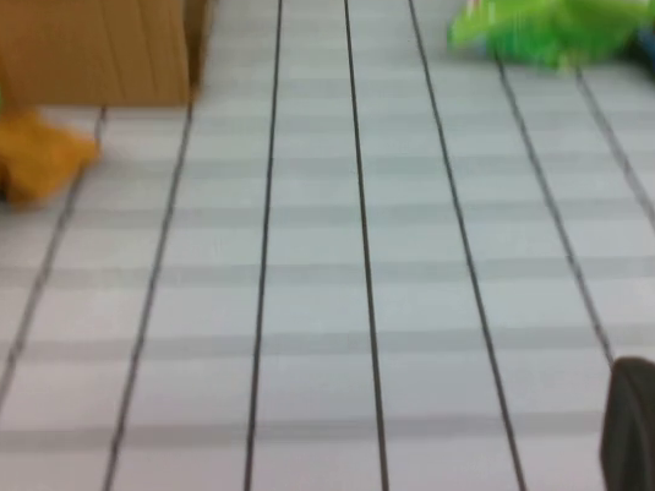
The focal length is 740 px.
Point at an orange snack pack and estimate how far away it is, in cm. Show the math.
Pixel: (32, 154)
Edge pixels: (0, 191), (40, 116)
Apparent size = sqrt((40 - 0)^2 + (191 - 116)^2) = 85 px
Actual size ≈ 4.3 cm
Depth = focal length * actual size / apparent size = 740 * 4.3 / 85 = 37.4 cm
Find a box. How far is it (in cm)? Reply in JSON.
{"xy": [87, 14], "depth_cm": 37.7}
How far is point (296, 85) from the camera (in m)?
0.45
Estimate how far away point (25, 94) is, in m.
0.41
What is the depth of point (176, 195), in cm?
37.1
